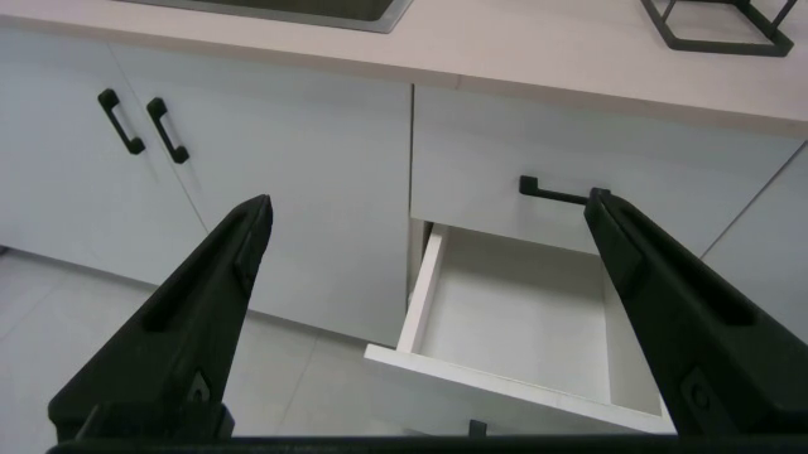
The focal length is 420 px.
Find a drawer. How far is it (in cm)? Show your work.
Location: (691, 172)
Endpoints: (412, 156), (746, 204)
Size in pixels = √((746 − 412)² + (204 − 156)²) = 337 px
Actual size ≈ 37.4 cm
Distance from the camera = focal length × actual size / size in pixels = 420 × 37.4 / 337 = 46.6 cm
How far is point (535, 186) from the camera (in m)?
0.49
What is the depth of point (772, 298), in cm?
53.6
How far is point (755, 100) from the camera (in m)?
0.38
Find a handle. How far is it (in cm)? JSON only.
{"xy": [155, 107], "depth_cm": 55.5}
